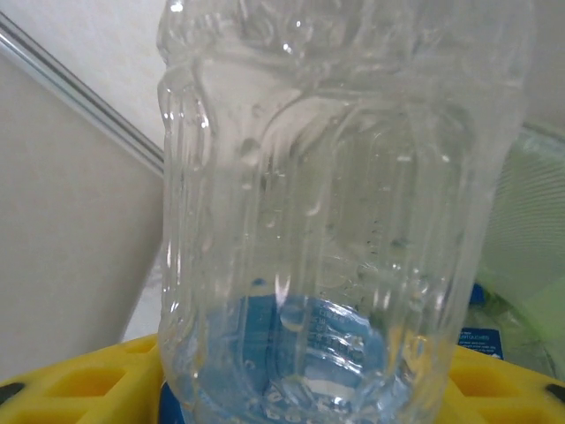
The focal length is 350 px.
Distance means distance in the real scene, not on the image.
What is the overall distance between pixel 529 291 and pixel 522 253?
0.059m

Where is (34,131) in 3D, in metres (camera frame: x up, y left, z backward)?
(0.148, 0.438, -0.609)

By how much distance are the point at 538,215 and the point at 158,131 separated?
68.6 centimetres

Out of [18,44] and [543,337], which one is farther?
[18,44]

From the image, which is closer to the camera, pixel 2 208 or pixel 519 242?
pixel 519 242

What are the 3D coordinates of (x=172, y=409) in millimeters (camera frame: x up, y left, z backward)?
(-44, 25, -78)

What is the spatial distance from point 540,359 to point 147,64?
2.113 ft

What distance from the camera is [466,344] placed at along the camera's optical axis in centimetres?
35.1

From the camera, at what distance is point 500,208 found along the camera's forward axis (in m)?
0.252

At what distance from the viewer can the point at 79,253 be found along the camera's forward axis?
671mm

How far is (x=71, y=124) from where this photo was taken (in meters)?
0.662

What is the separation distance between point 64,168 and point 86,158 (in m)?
0.050

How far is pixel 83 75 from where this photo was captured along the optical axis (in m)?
0.627

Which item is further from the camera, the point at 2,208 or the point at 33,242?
the point at 33,242

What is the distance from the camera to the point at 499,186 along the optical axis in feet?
0.776

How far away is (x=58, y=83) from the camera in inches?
24.52

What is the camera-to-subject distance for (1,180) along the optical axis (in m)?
0.565
